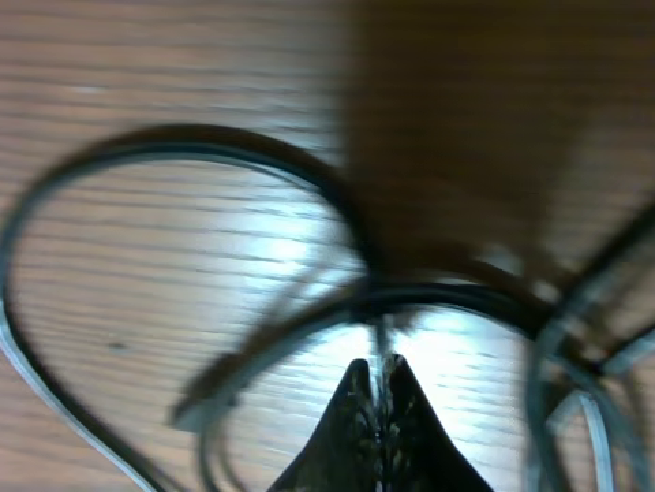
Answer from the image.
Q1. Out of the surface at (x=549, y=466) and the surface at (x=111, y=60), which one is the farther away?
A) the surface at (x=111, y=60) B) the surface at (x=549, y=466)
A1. B

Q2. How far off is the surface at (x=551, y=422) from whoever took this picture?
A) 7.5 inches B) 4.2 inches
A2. B

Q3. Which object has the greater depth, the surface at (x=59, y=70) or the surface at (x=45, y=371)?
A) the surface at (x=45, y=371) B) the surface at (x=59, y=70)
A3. A

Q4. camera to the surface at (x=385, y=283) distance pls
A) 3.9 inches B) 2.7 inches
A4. A

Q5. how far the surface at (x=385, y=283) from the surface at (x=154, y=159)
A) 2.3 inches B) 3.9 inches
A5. A

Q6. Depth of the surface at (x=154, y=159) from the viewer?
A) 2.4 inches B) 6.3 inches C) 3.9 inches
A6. C

